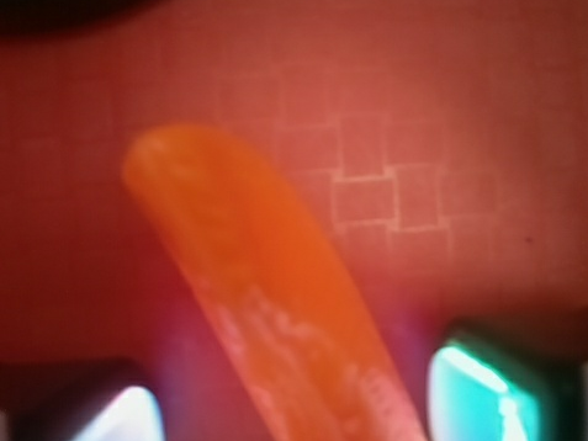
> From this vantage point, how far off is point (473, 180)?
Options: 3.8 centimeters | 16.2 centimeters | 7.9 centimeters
7.9 centimeters
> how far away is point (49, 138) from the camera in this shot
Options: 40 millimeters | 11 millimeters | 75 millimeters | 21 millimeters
75 millimeters
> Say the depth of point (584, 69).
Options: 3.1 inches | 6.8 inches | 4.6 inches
3.1 inches
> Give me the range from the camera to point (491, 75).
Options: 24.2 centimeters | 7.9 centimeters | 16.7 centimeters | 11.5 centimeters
7.9 centimeters
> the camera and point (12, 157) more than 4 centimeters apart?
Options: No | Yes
Yes
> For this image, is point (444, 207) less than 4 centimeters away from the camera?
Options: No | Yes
No
